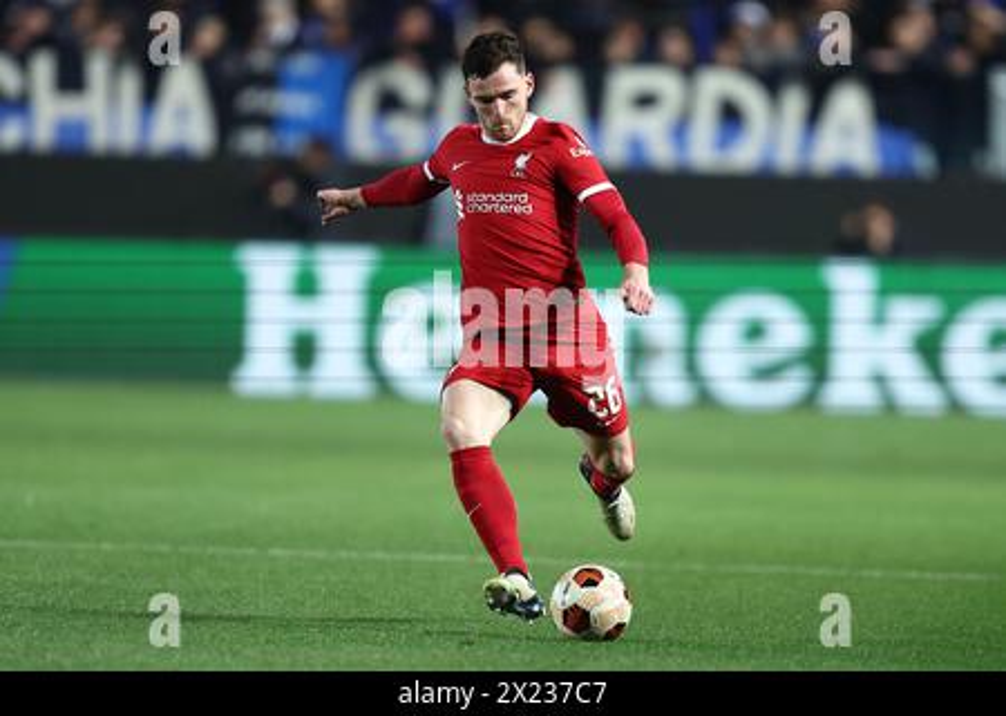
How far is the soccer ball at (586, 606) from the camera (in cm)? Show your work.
Edges: (549, 604), (633, 605)
Physical span: about 32.5 cm
Span in the image = sqrt((633 - 549)^2 + (605 - 604)^2) = 84 px
Focal length: about 4340 px
Depth = focal length * physical span / span in the image = 4340 * 32.5 / 84 = 1679.2 cm
